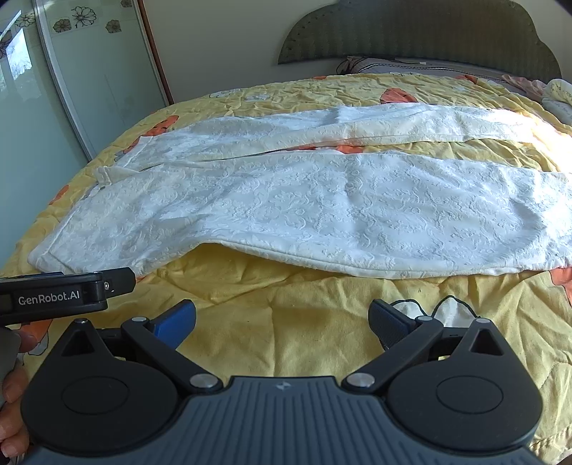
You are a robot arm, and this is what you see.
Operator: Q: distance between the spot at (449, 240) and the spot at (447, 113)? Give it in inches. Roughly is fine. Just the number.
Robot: 11
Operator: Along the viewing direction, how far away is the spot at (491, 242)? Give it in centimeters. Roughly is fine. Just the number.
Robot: 18
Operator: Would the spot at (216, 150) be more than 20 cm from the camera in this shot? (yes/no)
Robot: Yes
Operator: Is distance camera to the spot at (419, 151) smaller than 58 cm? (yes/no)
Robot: Yes
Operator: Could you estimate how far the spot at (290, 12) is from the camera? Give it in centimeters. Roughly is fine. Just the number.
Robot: 107
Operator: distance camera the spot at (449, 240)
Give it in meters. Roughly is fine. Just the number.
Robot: 0.20
